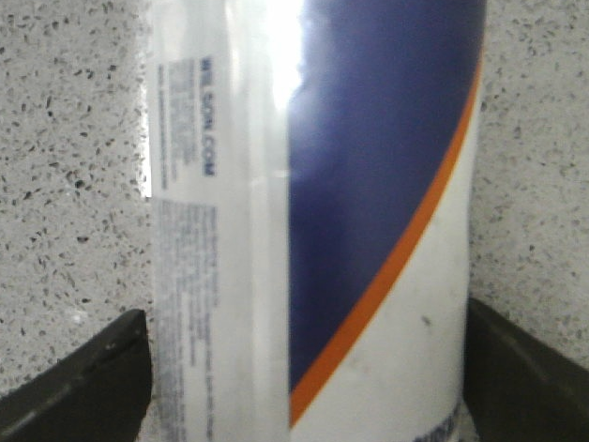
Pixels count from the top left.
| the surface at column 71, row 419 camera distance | 0.08m. |
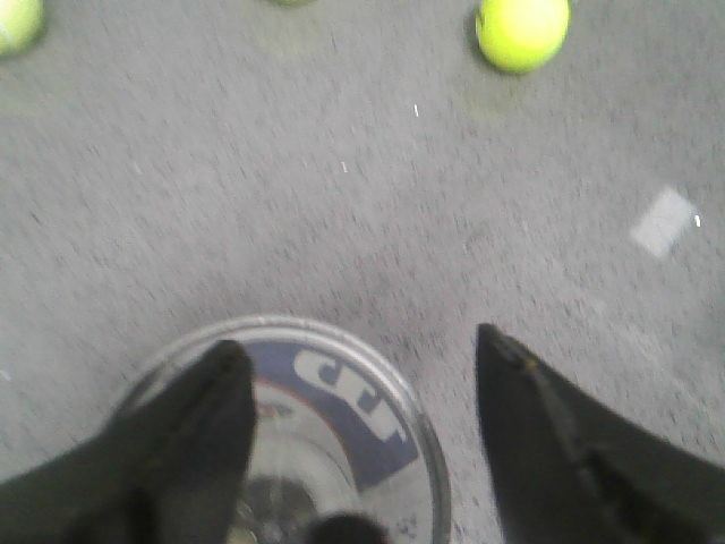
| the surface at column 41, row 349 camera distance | 0.31m. |
